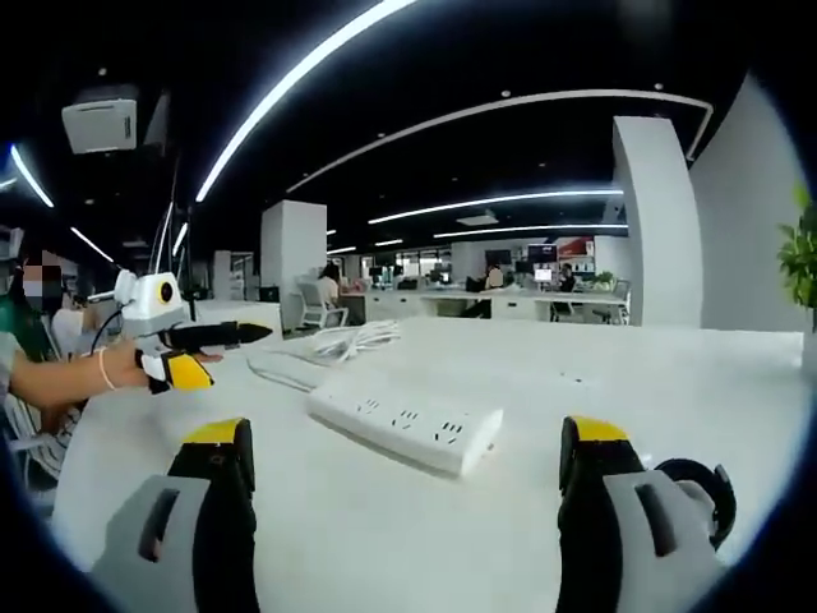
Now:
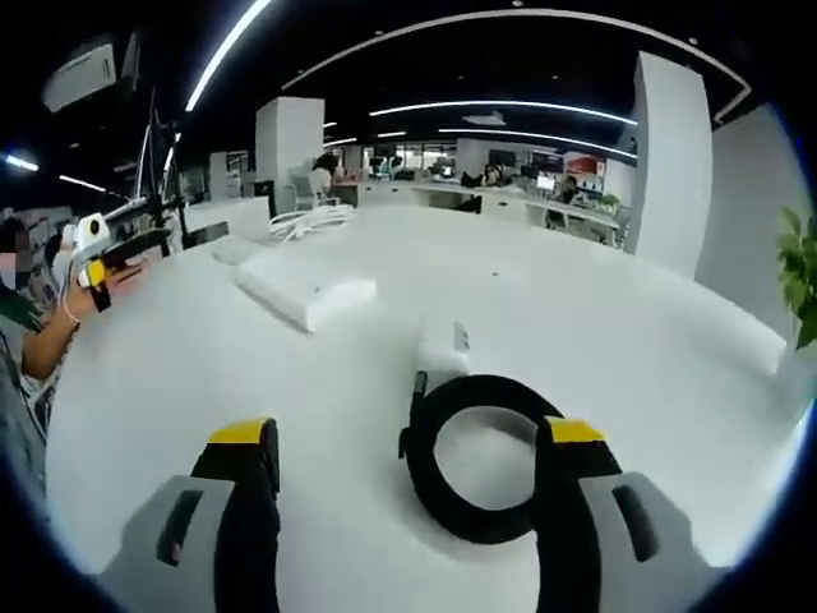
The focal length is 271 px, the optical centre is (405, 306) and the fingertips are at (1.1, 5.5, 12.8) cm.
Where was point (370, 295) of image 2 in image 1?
[499, 426]
